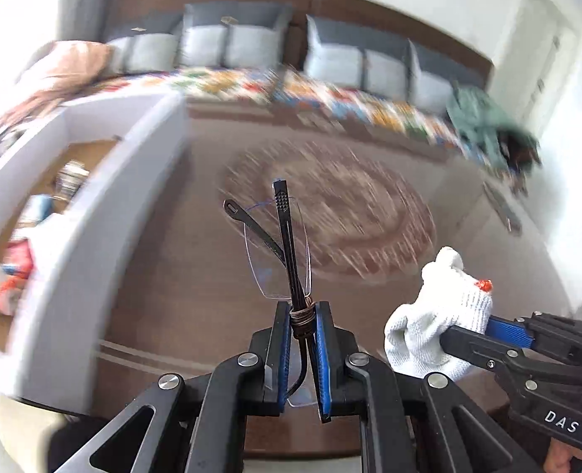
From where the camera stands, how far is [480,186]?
56.3 cm

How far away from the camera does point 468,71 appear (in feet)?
3.58

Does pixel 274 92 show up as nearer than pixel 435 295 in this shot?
No

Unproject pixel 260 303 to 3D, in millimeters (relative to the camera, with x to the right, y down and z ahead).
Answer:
(-31, 68, 255)

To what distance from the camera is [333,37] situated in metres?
1.04

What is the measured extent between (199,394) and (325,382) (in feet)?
0.13

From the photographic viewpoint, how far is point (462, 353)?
0.12 m

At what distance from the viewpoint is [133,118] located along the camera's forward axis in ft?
1.29

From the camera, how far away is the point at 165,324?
0.22 meters

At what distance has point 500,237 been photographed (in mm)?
420

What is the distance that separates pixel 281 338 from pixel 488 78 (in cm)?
206.1

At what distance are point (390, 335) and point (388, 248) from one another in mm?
211

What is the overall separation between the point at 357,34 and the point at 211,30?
30.14 inches

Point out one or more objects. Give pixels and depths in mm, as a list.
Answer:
- grey open box [96,222]: 193 mm
- green cloth [481,121]: 980 mm

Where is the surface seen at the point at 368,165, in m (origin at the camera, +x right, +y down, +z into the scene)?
(0.153, -0.141, 0.481)

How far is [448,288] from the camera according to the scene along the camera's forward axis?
137 mm

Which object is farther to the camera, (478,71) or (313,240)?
(478,71)

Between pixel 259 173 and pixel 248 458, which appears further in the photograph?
pixel 259 173
